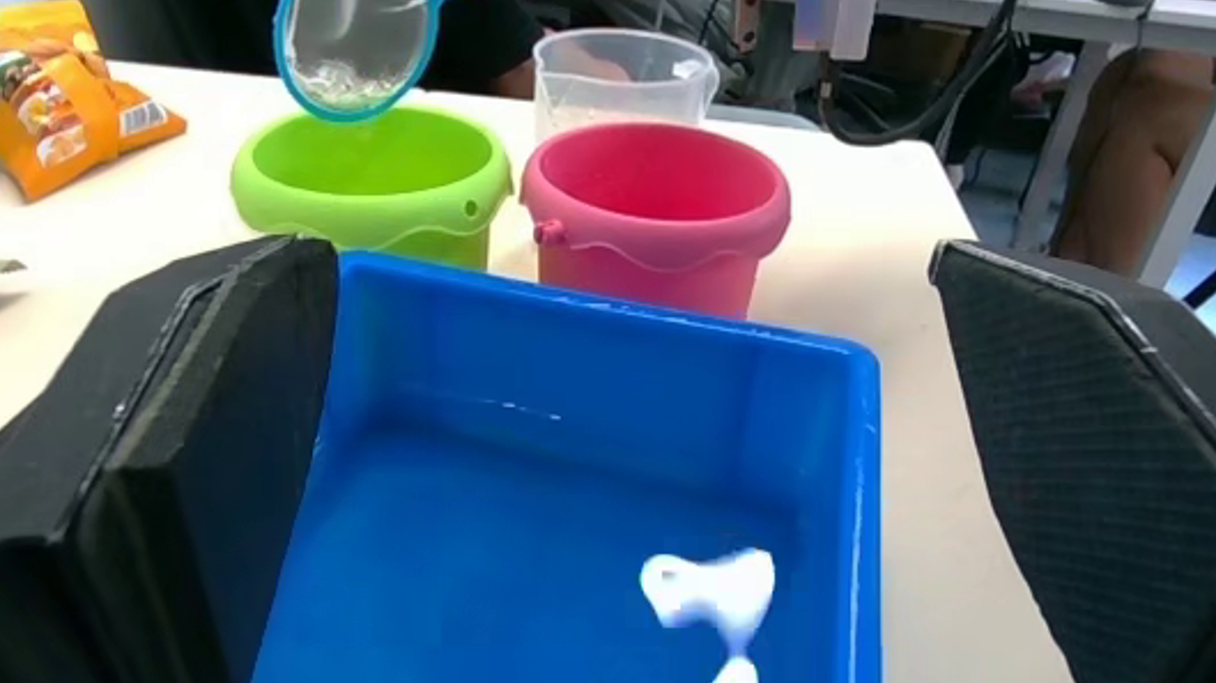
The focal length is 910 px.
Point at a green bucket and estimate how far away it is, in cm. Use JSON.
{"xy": [421, 164], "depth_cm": 42.5}
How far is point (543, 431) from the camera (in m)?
0.339
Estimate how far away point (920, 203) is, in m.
0.587
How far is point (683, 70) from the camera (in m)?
0.485
